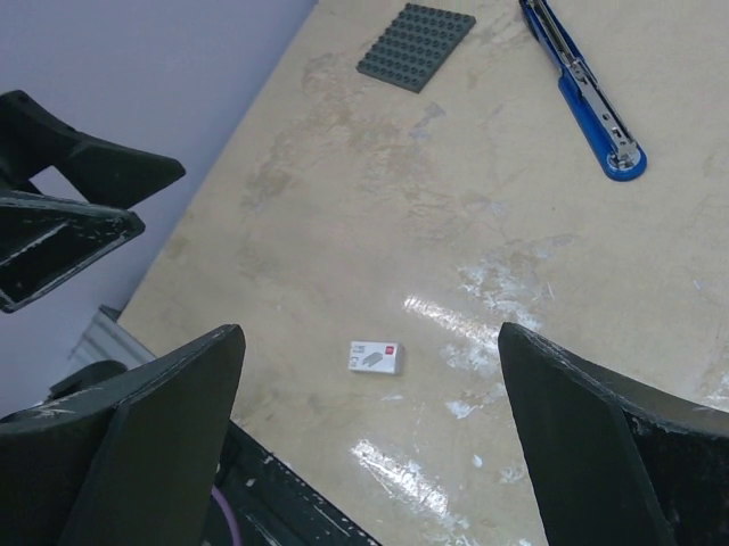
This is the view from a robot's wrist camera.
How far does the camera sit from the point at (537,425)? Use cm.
11.5 cm
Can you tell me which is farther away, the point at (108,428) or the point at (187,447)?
the point at (187,447)
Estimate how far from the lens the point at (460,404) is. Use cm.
41.7 cm
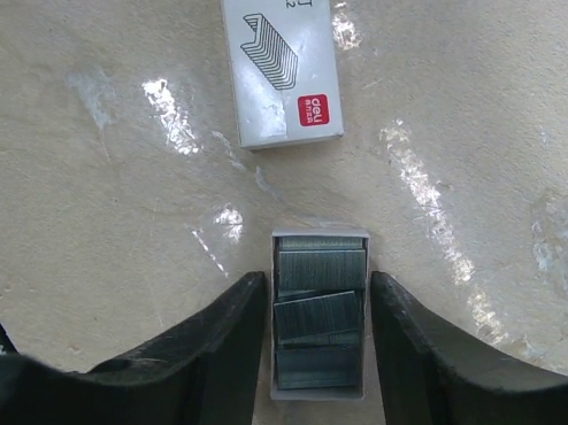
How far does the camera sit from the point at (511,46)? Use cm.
13.9 cm
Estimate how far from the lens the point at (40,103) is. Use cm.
15.4 cm
